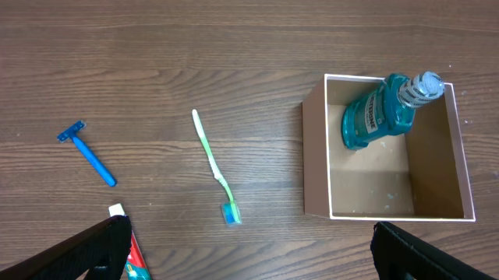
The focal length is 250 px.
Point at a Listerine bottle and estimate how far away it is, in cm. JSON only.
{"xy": [378, 116], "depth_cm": 31.3}
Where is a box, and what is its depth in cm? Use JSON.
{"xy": [394, 181], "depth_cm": 41.5}
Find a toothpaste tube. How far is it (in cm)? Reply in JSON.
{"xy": [136, 267], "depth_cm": 33.7}
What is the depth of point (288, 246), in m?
0.377
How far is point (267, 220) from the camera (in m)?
0.383
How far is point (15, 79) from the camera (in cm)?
39.5
